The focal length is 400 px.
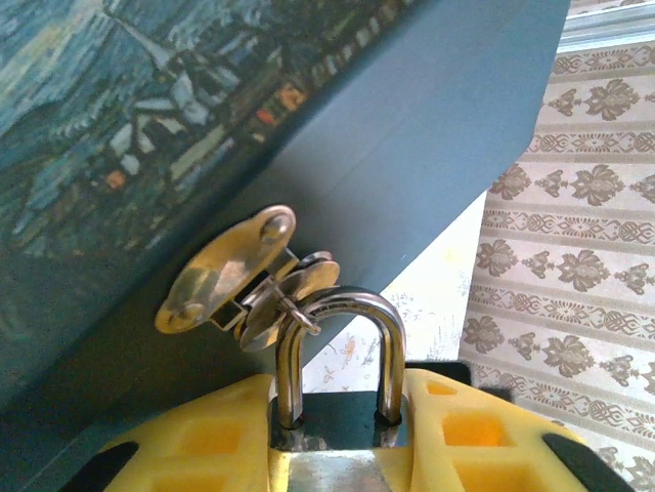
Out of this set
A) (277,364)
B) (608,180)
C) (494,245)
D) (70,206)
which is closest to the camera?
(70,206)

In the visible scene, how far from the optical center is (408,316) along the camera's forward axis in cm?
49.7

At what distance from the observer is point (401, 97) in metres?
0.062

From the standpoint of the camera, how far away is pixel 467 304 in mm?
747

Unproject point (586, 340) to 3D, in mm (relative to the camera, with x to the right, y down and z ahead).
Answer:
(409, 150, 631)

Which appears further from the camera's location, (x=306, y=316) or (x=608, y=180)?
(x=608, y=180)

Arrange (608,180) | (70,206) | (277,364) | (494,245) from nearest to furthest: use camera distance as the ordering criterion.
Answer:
(70,206), (277,364), (608,180), (494,245)

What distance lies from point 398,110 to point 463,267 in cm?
61.4

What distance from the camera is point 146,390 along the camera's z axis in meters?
0.068

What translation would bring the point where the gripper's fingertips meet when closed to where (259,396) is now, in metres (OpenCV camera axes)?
(-0.016, -0.005, -0.014)

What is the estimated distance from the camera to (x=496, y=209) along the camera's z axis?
73.4cm

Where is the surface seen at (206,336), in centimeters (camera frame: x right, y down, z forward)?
(-2.2, 1.6, 6.9)

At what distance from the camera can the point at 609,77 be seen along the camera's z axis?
65.3cm

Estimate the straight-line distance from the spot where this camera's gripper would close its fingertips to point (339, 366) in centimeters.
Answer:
29.7

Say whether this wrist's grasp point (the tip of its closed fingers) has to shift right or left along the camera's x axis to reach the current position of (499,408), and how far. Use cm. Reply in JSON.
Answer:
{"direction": "right", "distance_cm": 2.9}

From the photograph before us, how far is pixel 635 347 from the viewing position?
59.6cm

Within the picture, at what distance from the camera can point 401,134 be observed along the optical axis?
2.70 inches

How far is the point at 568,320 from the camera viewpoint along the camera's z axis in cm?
64.9

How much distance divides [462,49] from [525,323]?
2.350ft

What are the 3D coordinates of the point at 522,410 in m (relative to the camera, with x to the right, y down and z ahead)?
(0.035, 0.030, 0.072)

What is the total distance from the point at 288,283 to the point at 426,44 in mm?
44

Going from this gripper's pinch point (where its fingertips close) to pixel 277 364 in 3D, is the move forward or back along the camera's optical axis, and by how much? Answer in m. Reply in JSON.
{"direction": "back", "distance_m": 0.019}

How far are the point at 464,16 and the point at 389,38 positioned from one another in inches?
0.64

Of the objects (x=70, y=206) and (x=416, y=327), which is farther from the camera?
(x=416, y=327)

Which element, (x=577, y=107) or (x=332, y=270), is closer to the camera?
(x=332, y=270)

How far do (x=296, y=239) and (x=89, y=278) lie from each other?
0.101 ft

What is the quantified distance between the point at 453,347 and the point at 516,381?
133mm
